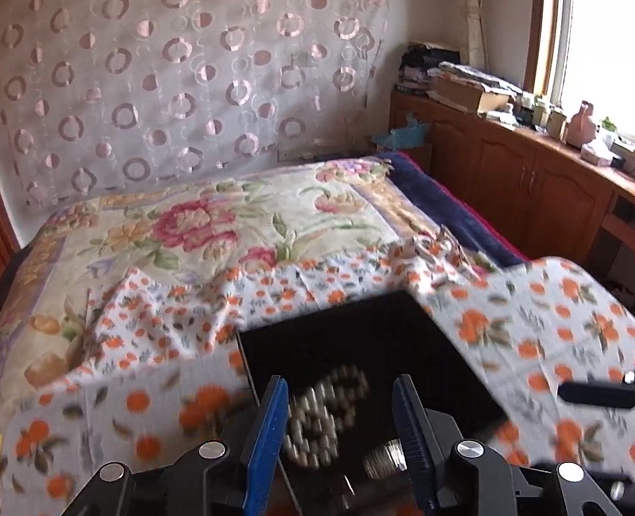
**What's the depth of the spot at pixel column 249, row 100 in this frame (m)? Answer in JSON.**
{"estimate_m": 1.78}

**What's the depth of the spot at pixel column 362, row 298 in this frame (m)? Answer in JSON.**
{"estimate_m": 0.24}

**What's the depth of the spot at pixel column 388, row 468 in this frame (m)? Answer in JSON.**
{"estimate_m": 0.14}

